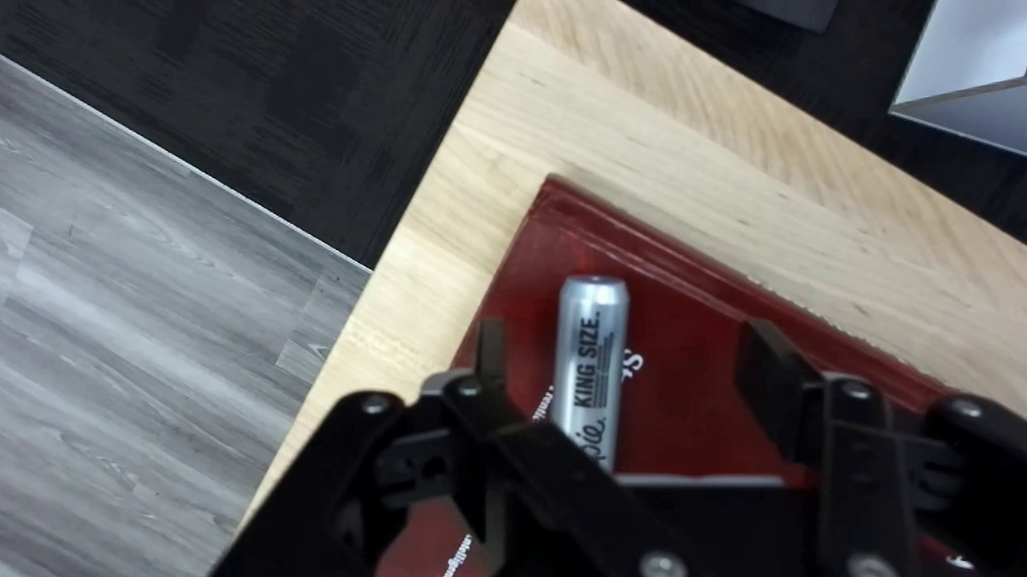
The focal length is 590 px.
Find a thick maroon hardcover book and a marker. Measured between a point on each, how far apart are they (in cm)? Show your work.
Thick maroon hardcover book: at (690, 429), depth ~ 19.5 cm
Marker: at (594, 295), depth ~ 17.7 cm
Difference in the image plane ~ 5.6 cm
Depth difference = 19.5 - 17.7 = 1.8 cm
Straight-line distance = sqrt(difference in the image plane**2 + depth difference**2) = sqrt(5.6**2 + 1.8**2) = 5.9 cm
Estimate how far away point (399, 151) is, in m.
1.068
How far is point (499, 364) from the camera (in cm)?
13.5
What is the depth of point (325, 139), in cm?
107.6
